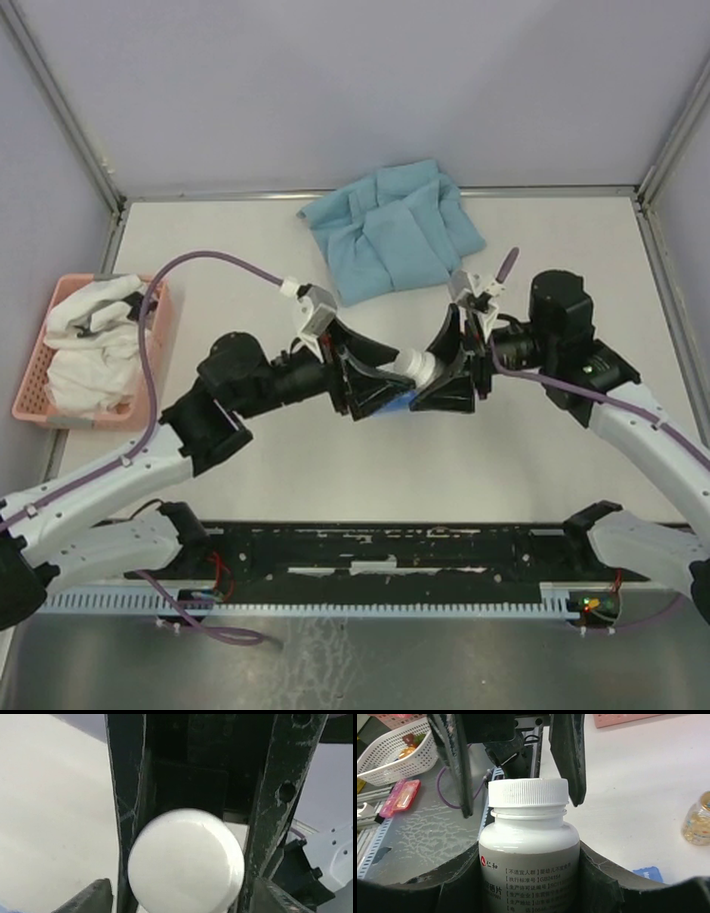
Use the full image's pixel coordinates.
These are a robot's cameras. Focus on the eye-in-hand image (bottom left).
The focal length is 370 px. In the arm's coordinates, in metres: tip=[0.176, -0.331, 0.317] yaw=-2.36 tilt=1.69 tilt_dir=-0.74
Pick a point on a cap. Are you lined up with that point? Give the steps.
Cap: pixel (186, 865)
Where the gripper would land, going straight down: (181, 885)
Offset right in the picture ≈ -0.003 m
Offset up in the picture ≈ -0.004 m
Picture right, in the arm's axes = (cos(yaw), sin(yaw)) = (cos(-2.36), sin(-2.36)) = (-0.710, -0.704)
Picture up, in the arm's axes = (-sin(yaw), cos(yaw)) = (0.704, -0.710)
Move = offset right * picture right + offset up * picture up = -0.003 * (-0.710, -0.704) + (-0.004) * (0.704, -0.710) = (-0.001, 0.005) m
New position = tip + move = (0.176, -0.331) + (-0.001, 0.005) = (0.175, -0.326) m
Length of the move = sqrt((-0.001)^2 + 0.005^2) = 0.005 m
Lined up (within 0.02 m)? 0.005 < 0.02, so yes
